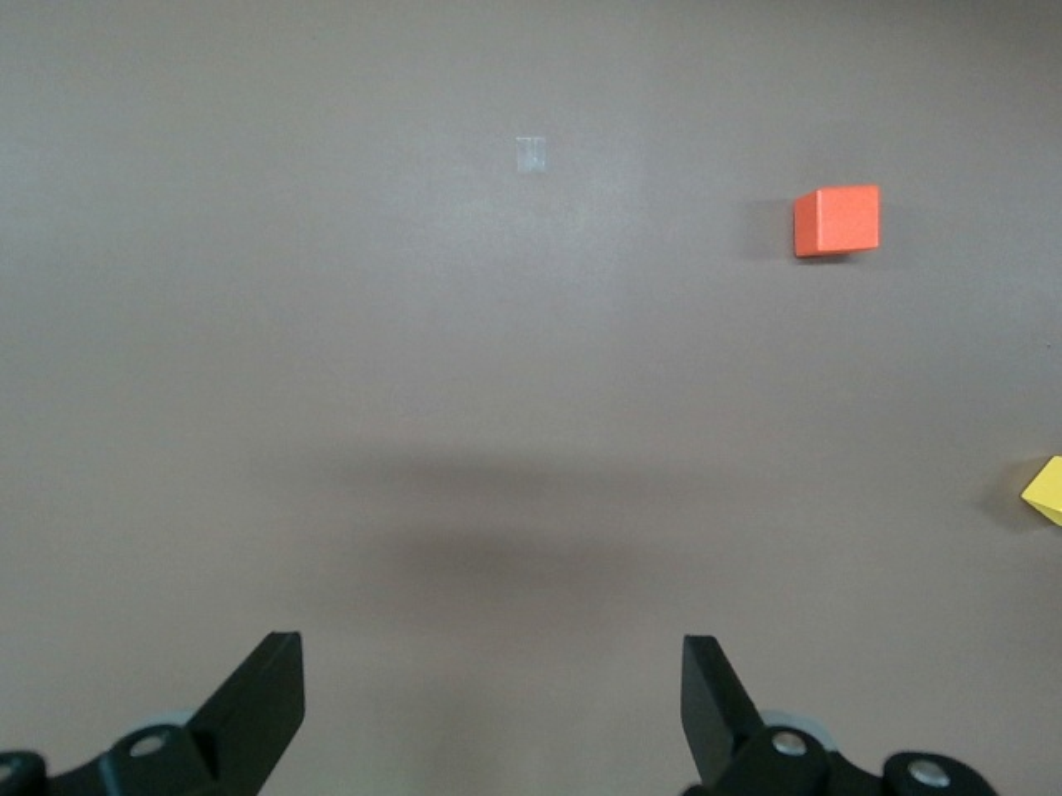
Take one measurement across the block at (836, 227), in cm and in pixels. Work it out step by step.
Physical size ≈ 5.2 cm
Opposite edges: (835, 186), (838, 252)
Size in the image = √((838 − 835)² + (252 − 186)²) = 66 px
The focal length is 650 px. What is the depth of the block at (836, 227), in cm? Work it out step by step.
Depth = focal length × physical size / size in the image = 650 × 5.2 / 66 = 51.2 cm
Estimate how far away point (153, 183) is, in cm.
54.6
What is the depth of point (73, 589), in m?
0.599
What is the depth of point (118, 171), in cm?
54.5
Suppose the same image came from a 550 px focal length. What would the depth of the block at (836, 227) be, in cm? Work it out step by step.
Depth = focal length × physical size / size in the image = 550 × 5.2 / 66 = 43.3 cm
